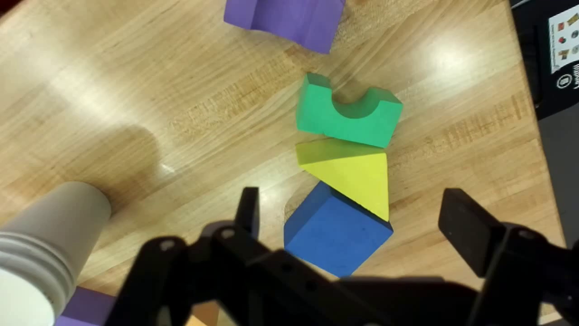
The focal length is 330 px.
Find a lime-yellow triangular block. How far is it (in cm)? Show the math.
Position in the image: (363, 176)
Endpoints: (337, 191), (366, 145)
Size in pixels = √((366 - 337)² + (191 - 145)²) = 54 px
Physical size ≈ 4.5 cm
Depth = focal length × physical size / size in pixels = 330 × 4.5 / 54 = 27.5 cm
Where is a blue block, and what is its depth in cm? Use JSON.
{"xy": [339, 240], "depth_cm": 31.0}
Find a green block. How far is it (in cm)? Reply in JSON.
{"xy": [348, 126], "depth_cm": 25.5}
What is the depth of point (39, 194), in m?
0.324
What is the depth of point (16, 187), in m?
0.320
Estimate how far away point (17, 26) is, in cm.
25.4
